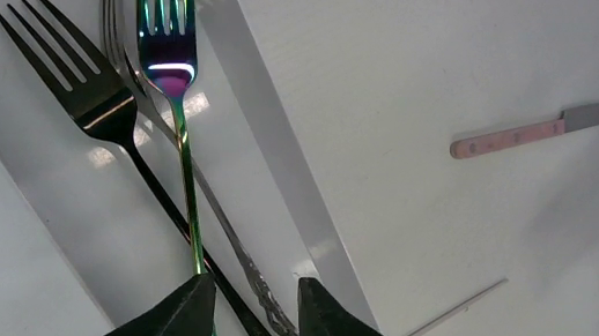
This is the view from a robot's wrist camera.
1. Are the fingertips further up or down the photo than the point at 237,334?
Up.
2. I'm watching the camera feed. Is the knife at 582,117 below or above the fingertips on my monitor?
Above.
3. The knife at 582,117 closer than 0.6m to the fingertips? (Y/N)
Y.
